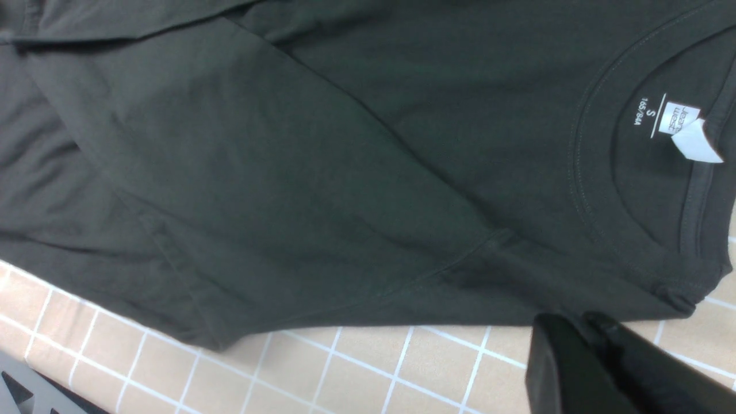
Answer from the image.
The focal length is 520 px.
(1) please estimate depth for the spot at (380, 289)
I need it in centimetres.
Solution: 36.9cm
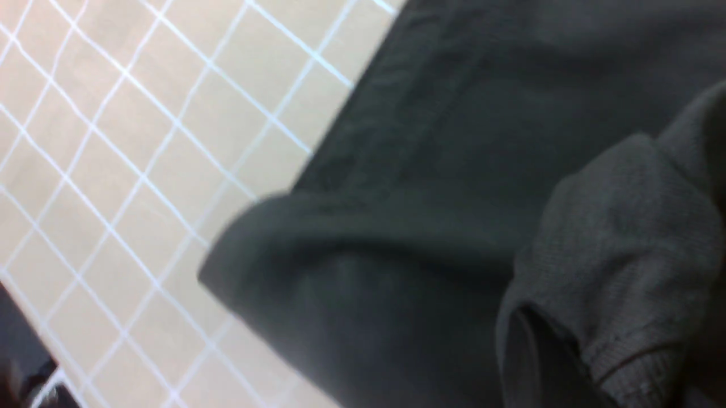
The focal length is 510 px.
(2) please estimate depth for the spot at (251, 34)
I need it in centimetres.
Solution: 28.5cm
